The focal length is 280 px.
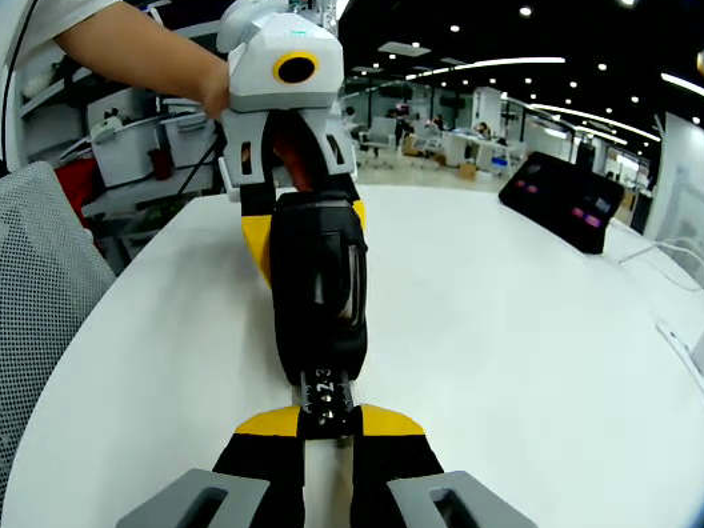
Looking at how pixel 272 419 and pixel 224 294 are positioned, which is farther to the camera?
pixel 224 294

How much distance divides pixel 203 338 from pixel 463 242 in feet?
1.006

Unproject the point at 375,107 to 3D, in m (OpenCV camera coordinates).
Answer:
(0.531, -3.239, 5.208)

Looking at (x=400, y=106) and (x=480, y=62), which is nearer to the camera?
(x=480, y=62)

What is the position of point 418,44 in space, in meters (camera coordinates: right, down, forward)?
(1.261, -3.893, 3.824)

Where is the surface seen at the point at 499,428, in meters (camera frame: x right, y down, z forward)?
(0.084, 0.091, 0.123)

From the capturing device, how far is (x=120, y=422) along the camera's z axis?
0.099 m

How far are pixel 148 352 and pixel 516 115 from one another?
21.220 feet

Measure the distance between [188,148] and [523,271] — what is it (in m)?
1.308

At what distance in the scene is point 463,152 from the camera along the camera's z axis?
4.086 metres

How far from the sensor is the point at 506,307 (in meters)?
0.223

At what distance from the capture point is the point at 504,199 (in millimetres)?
500

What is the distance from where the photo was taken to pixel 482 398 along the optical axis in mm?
143

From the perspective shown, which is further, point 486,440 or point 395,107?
point 395,107

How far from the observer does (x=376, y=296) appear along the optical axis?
23.0cm

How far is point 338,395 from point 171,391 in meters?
0.100

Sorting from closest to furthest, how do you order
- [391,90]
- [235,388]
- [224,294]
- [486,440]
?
[486,440]
[235,388]
[224,294]
[391,90]

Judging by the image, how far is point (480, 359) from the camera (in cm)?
17.1

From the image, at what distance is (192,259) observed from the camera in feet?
0.868

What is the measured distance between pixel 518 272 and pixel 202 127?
4.119 feet

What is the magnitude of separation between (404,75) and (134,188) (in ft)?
19.120

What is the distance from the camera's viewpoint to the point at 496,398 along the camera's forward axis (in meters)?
0.142

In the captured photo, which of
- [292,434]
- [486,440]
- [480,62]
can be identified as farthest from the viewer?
[480,62]
